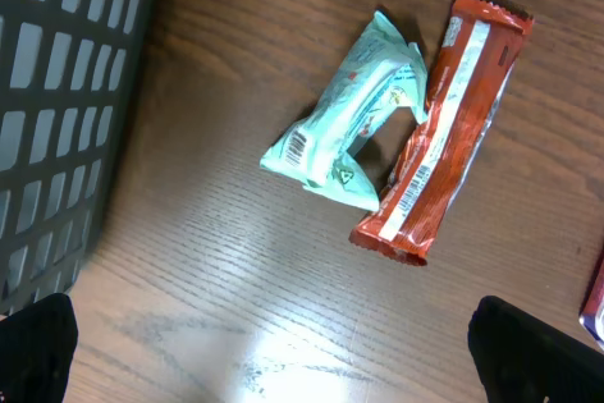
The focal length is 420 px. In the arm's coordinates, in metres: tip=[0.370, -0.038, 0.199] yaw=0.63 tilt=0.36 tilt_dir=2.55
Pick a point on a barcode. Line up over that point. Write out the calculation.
Barcode: at (296, 147)
Where the gripper would land: (306, 186)
Offset right in the image ~ -0.005 m
Offset up in the image ~ 0.030 m
Image right, in the arm's axes = (cos(yaw), sin(yaw)) = (cos(0.63), sin(0.63)) = (0.808, 0.589)
Image up, in the arm's axes = (-sin(yaw), cos(yaw)) = (-0.589, 0.808)
Move = offset right * image right + offset up * image up = -0.005 * (0.808, 0.589) + 0.030 * (-0.589, 0.808) = (-0.022, 0.021) m
New position = tip + move = (0.370, -0.038) + (-0.022, 0.021) = (0.348, -0.017) m
Length of the move = sqrt((-0.022)**2 + 0.021**2) = 0.030 m
Already lined up (within 0.02 m)? 0.030 >= 0.02, so no
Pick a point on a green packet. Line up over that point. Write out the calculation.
Green packet: at (378, 82)
Where the gripper would land: (306, 186)
Offset right in the image ~ 0.041 m
Offset up in the image ~ 0.069 m
Image right, in the arm's axes = (cos(yaw), sin(yaw)) = (cos(0.63), sin(0.63)) = (0.808, 0.589)
Image up, in the arm's axes = (-sin(yaw), cos(yaw)) = (-0.589, 0.808)
Move = offset right * image right + offset up * image up = 0.041 * (0.808, 0.589) + 0.069 * (-0.589, 0.808) = (-0.008, 0.080) m
New position = tip + move = (0.370, -0.038) + (-0.008, 0.080) = (0.362, 0.042) m
Length of the move = sqrt((-0.008)**2 + 0.080**2) = 0.080 m
Already lined up (within 0.02 m)? 0.080 >= 0.02, so no
